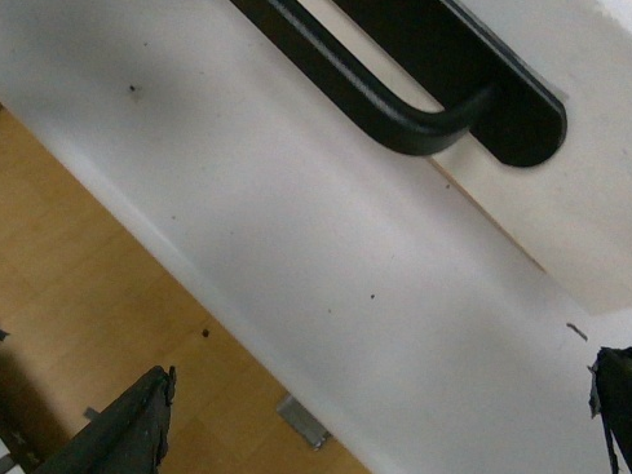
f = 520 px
If you measured from the camera, how much farther would pixel (x=313, y=297) be than pixel (x=623, y=408)? I need it in cm. Reply in plain English.
=> The depth of pixel (x=313, y=297) exceeds that of pixel (x=623, y=408) by 18.8cm.
From the camera's viewpoint, is pixel (x=593, y=128) closer in than pixel (x=359, y=398)? Return a boolean.
=> true
Estimate depth: pixel (x=557, y=194). I need it in cm. Reply in plain English.
=> The camera sees pixel (x=557, y=194) at a depth of 14.6cm.
Which lies at a shorter distance from the camera: pixel (x=132, y=412) or pixel (x=13, y=44)? Reply in plain English.
=> Pixel (x=132, y=412) and pixel (x=13, y=44) differ in depth, and the closer of them is pixel (x=132, y=412).
How far is it from pixel (x=13, y=44) over to pixel (x=132, y=412)? I need it in cm. Reply in plain English.
=> The segment joining pixel (x=13, y=44) and pixel (x=132, y=412) has a length of 29.2cm.
